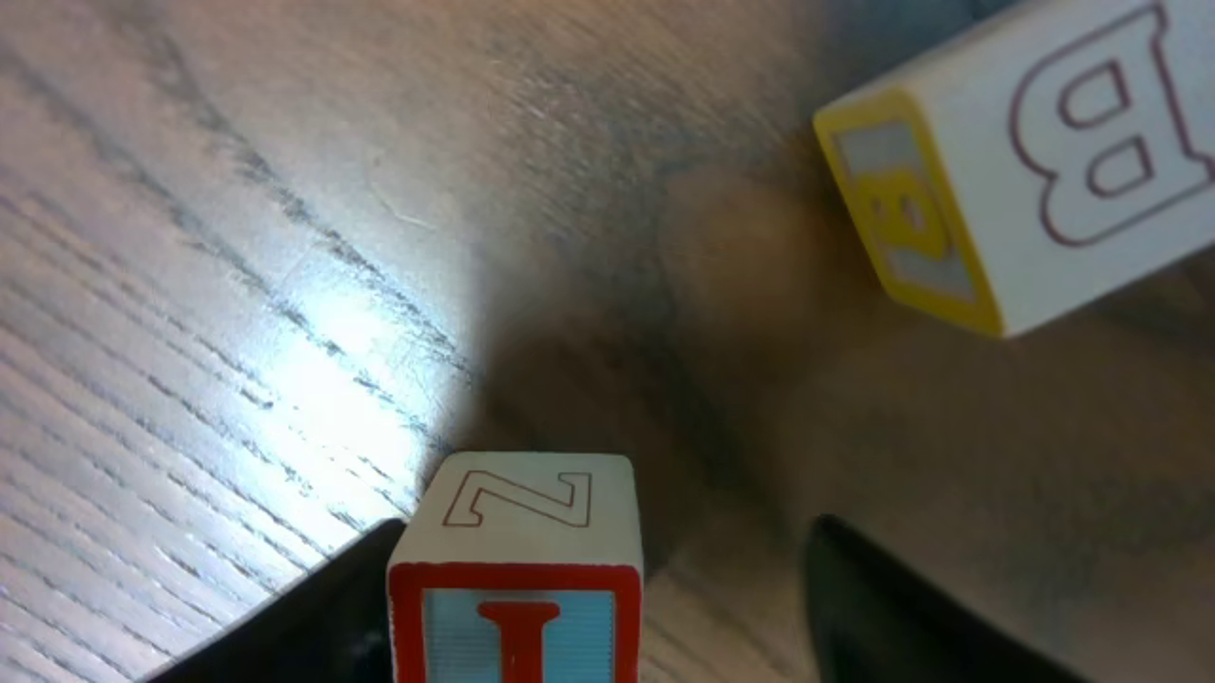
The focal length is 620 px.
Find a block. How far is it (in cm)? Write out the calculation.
Location: (517, 558)
Endpoints: (390, 568), (642, 568)
Apparent span = 642 - 390 = 252 px
Actual span ≈ 2.9 cm
Depth = focal length * actual span / apparent span = 620 * 2.9 / 252 = 7.1 cm
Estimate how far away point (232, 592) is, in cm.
10.5
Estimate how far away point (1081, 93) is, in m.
0.060
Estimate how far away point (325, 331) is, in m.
0.095
